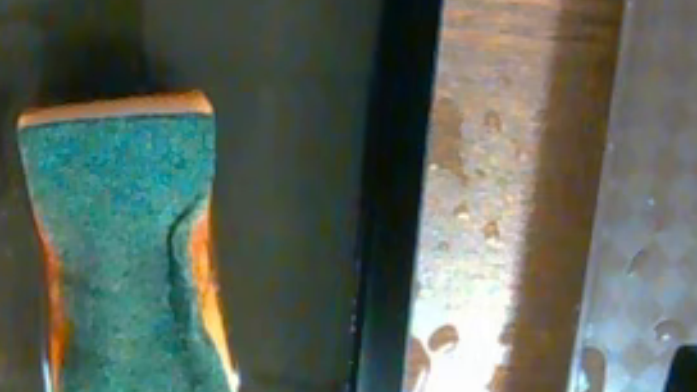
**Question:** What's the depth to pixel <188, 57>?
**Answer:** 254 mm.

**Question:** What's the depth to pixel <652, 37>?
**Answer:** 301 mm.

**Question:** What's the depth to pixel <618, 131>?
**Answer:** 305 mm.

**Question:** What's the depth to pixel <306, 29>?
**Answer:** 264 mm.

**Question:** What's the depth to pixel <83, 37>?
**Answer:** 244 mm.

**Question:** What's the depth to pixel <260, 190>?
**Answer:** 270 mm.

